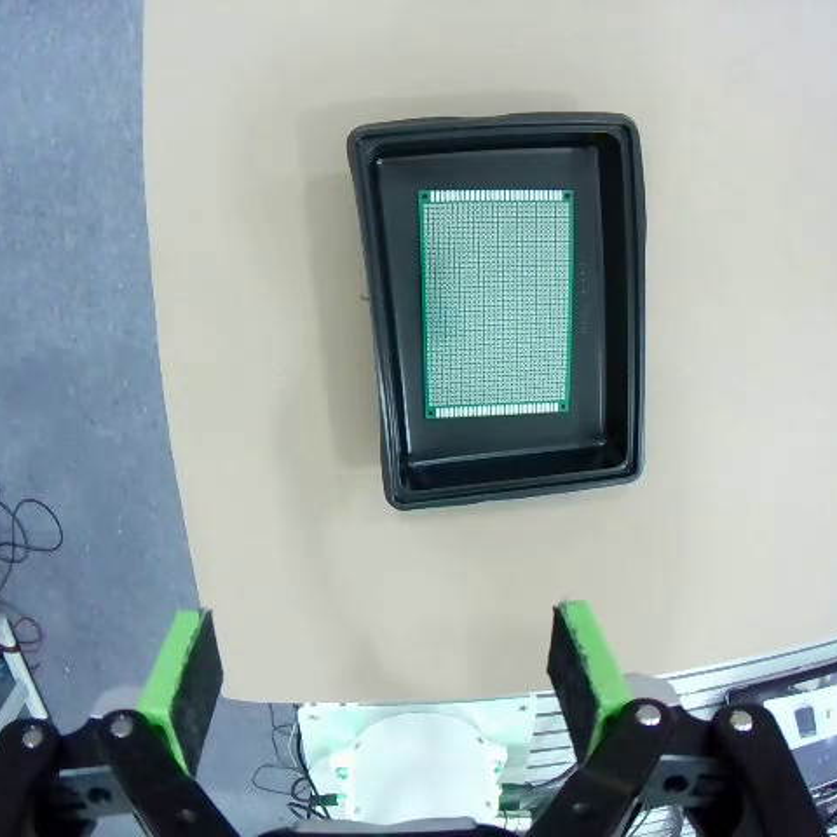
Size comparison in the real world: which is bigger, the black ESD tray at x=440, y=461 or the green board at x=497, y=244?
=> the black ESD tray
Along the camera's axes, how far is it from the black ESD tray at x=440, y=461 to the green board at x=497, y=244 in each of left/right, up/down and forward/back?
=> right 27 mm, up 111 mm and back 37 mm
